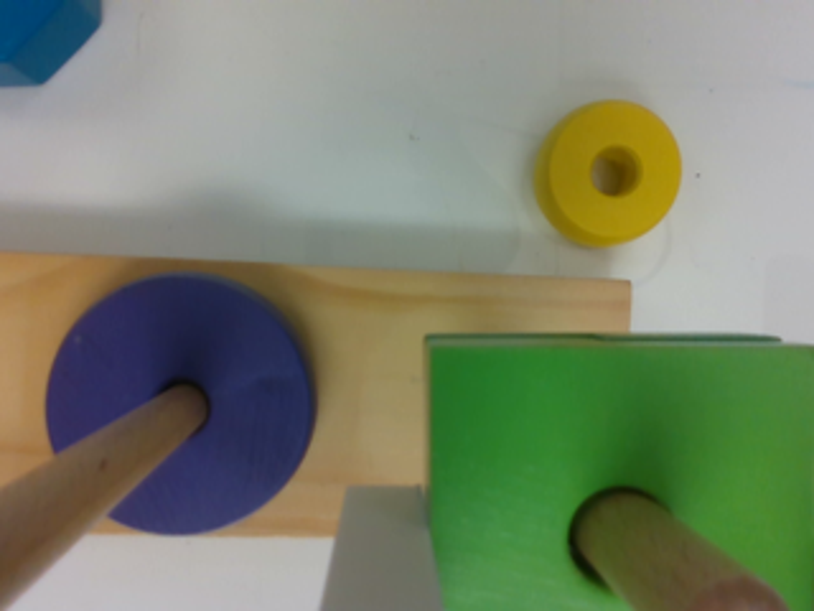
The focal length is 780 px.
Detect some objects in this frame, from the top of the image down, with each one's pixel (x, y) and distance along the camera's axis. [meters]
- blue block: [36, 36]; 0.239 m
- yellow ring: [644, 159]; 0.258 m
- wooden peg board: [362, 332]; 0.249 m
- purple round disc: [214, 334]; 0.227 m

